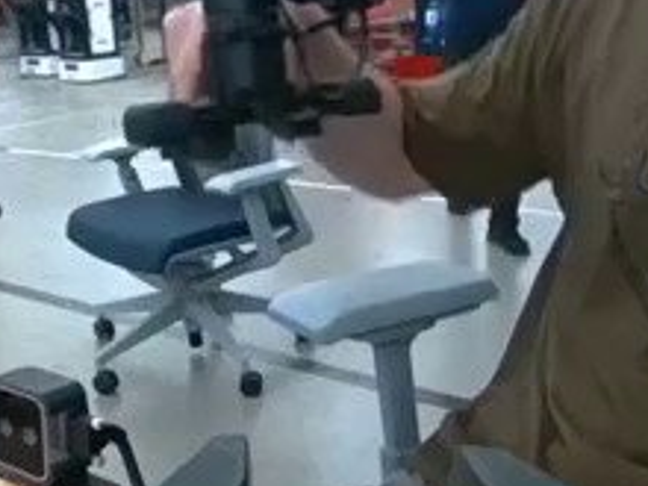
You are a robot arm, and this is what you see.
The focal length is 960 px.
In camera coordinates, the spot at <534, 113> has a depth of 65.7 centimeters.
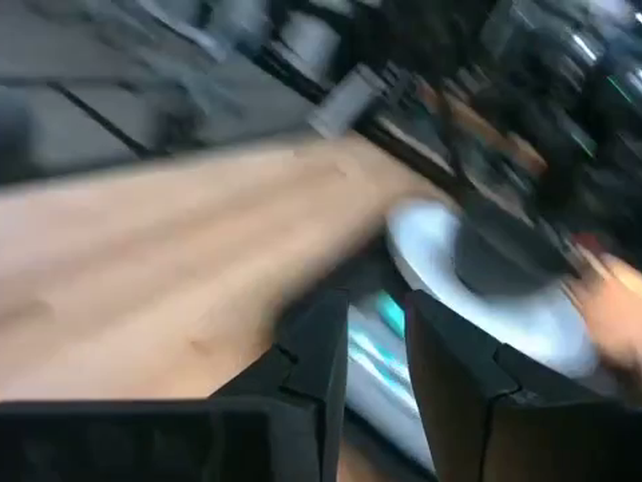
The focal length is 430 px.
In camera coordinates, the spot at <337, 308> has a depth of 9.3 centimeters.
